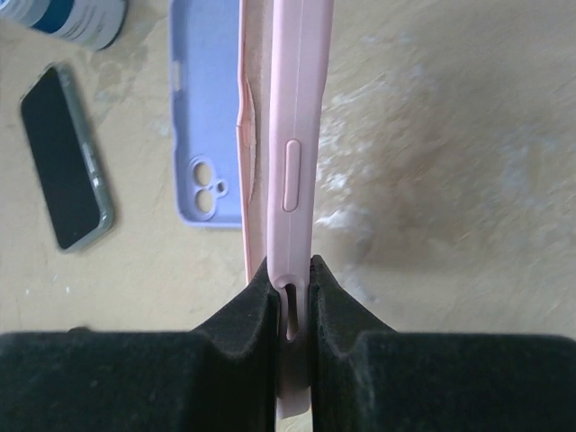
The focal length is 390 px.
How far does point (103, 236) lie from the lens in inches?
12.67

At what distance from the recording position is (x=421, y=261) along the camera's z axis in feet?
0.628

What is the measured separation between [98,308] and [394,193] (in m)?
0.267

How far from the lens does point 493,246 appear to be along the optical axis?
0.175 metres

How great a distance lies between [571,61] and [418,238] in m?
0.097

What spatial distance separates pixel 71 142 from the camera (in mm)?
319

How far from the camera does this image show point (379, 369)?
3.2 centimetres

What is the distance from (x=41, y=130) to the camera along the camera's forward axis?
34.1 cm

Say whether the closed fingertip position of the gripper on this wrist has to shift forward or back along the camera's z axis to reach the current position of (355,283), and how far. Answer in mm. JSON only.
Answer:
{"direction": "forward", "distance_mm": 61}

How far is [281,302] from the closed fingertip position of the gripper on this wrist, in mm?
51

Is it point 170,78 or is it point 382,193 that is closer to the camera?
point 382,193

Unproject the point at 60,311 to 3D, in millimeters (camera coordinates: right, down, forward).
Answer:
(-209, 88, 361)

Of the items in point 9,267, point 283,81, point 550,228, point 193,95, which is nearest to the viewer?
point 283,81

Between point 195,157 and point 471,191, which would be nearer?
point 471,191

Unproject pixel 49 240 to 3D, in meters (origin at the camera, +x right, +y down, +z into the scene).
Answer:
(-0.219, 0.023, 0.363)

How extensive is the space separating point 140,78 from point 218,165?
0.100 meters

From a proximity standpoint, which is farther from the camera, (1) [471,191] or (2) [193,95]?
(2) [193,95]

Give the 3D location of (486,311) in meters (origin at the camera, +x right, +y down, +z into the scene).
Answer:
(0.092, 0.044, 0.177)

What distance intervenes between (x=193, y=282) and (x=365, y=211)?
13.5 centimetres

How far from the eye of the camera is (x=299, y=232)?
0.095 metres

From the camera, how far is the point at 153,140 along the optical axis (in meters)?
0.285

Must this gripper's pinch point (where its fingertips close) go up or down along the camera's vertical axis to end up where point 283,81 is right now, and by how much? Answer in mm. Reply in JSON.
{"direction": "up", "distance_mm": 45}

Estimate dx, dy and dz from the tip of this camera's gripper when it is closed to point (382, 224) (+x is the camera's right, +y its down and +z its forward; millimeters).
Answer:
(46, -13, 52)

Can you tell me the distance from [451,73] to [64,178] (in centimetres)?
30.1

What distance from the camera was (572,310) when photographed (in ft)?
0.525

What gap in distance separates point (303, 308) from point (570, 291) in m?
0.131

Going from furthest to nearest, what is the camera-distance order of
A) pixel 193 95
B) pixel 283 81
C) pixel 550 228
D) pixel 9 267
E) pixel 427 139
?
1. pixel 9 267
2. pixel 193 95
3. pixel 427 139
4. pixel 550 228
5. pixel 283 81
